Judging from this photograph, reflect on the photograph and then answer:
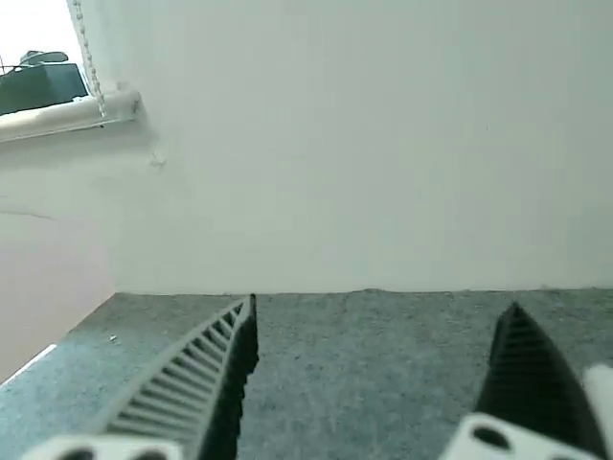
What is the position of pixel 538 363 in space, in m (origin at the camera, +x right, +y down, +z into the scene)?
(0.049, 0.027, 0.090)

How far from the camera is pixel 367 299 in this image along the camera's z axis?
505 millimetres

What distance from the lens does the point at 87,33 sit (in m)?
0.505

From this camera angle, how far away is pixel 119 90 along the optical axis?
517mm

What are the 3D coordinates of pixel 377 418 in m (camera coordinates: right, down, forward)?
(0.057, 0.145, 0.336)

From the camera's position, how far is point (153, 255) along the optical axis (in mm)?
585

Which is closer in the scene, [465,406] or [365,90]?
[465,406]

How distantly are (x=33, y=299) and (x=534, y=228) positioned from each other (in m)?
0.698

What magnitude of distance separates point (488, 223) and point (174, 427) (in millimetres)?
447

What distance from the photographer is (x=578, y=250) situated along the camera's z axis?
449 mm

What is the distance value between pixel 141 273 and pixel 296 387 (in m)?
0.317

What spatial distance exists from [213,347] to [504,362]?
6.4cm

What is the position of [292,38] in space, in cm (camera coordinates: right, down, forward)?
(-1.2, -19.9, 44.9)

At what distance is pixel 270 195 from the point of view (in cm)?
51.4

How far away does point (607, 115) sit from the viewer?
0.402 m

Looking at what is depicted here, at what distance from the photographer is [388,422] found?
33.1 cm

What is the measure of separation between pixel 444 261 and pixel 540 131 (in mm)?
163

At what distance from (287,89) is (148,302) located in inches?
13.44

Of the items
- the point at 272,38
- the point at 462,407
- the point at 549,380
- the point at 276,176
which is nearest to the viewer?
the point at 549,380

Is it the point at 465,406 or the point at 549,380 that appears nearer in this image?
the point at 549,380

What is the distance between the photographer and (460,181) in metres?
0.456

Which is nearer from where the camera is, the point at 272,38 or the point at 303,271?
the point at 272,38

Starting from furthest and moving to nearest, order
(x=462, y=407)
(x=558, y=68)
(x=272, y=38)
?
(x=272, y=38)
(x=558, y=68)
(x=462, y=407)
